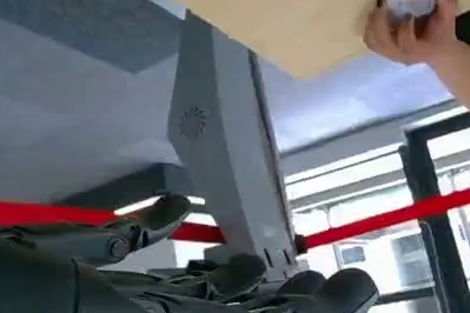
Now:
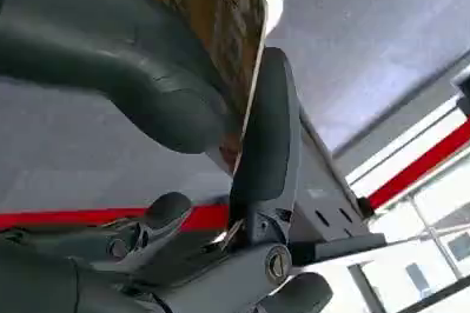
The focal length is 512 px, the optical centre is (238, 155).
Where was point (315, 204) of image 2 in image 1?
[265, 241]
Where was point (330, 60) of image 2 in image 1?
[306, 82]
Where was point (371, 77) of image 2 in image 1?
[335, 104]
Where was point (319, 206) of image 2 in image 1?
[268, 245]
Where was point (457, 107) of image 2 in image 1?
[397, 152]
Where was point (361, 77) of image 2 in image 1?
[326, 102]
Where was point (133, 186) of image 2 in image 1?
[83, 134]
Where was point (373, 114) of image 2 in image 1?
[324, 134]
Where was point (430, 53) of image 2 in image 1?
[393, 100]
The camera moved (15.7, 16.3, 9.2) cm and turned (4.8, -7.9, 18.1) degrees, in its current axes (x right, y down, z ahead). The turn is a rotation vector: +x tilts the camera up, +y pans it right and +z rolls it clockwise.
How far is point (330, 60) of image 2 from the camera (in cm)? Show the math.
Match in image 1: (306, 82)
Lens distortion: small
Without the rotation = (306, 82) rotated by (-4.8, 7.9, -18.1) degrees = (357, 95)
Disparity in y = 95 − 60 = 35 px
Pixels from centre = 95 − 155 = -60 px
Depth = (focal length × move down − pixels from centre × move ahead) / disparity = (512 × 16.3 − (-60) × 9.2) / 35 = (8345.6 − (-552)) / 35 = 8897.6 / 35 = 254.2 cm
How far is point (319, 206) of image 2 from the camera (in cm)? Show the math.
Match in image 1: (268, 245)
Lens distortion: small
Without the rotation = (268, 245) rotated by (-4.8, 7.9, -18.1) degrees = (375, 266)
Disparity in y = 266 − 206 = 60 px
Pixels from centre = 266 − 155 = 111 px
Depth = (focal length × move down − pixels from centre × move ahead) / disparity = (512 × 16.3 − 111 × 9.2) / 60 = (8345.6 − 1021.2) / 60 = 7324.4 / 60 = 122.1 cm
